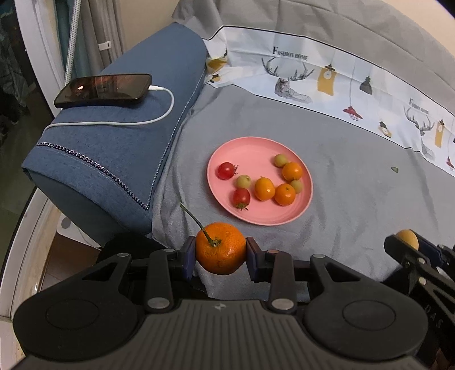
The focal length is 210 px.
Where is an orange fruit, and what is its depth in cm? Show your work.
Pixel: (285, 193)
Endpoints: (283, 205), (287, 183)
Apparent size = sqrt((287 - 283)^2 + (205 - 183)^2) = 22 px
True size ≈ 3.9 cm
Depth = focal length * true size / apparent size = 210 * 3.9 / 22 = 37.2 cm
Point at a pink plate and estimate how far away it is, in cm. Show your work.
Pixel: (252, 153)
Endpoints: (208, 163), (311, 198)
Apparent size = sqrt((311 - 208)^2 + (198 - 163)^2) = 109 px
True size ≈ 19.8 cm
Depth = focal length * true size / apparent size = 210 * 19.8 / 109 = 38.1 cm
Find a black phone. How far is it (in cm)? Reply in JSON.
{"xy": [128, 89], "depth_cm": 26.7}
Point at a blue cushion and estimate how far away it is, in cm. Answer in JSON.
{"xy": [113, 165], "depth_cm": 23.3}
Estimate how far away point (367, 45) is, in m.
0.471
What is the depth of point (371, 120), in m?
0.561
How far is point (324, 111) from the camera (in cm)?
55.3
